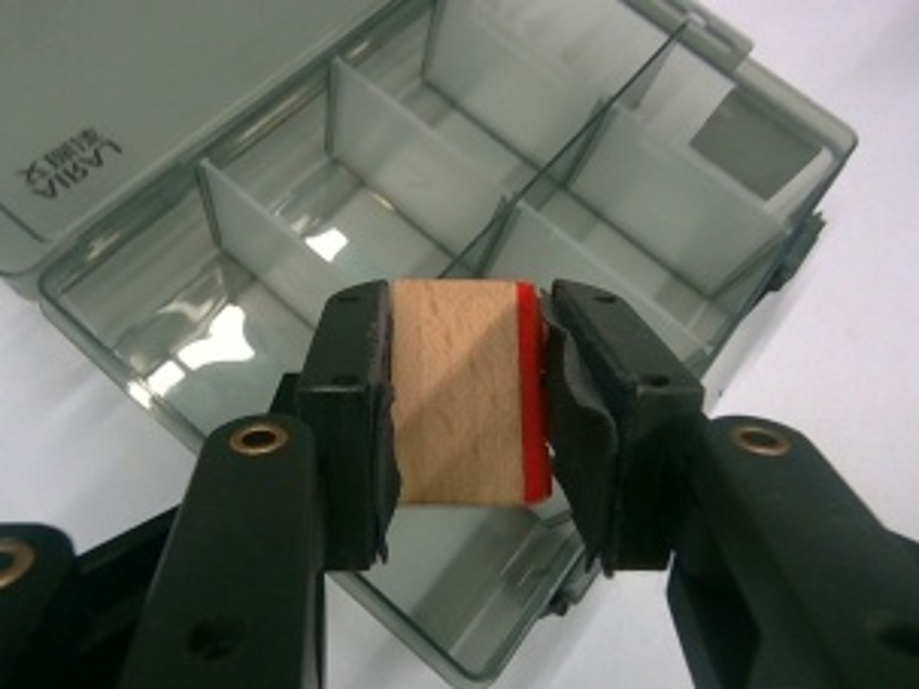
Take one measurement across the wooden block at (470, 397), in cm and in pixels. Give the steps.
True size ≈ 3.3 cm
Edge pixels: (470, 280), (470, 502)
Size in pixels = 502 - 280 = 222 px
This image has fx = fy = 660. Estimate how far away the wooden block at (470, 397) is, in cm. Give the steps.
Distance from the camera = focal length * true size / size in pixels = 660 * 3.3 / 222 = 9.8 cm
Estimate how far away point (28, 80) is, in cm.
20.0
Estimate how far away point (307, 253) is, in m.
0.157
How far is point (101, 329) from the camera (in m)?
0.183
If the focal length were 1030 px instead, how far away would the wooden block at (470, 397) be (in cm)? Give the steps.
Distance from the camera = focal length * true size / size in pixels = 1030 * 3.3 / 222 = 15.3 cm
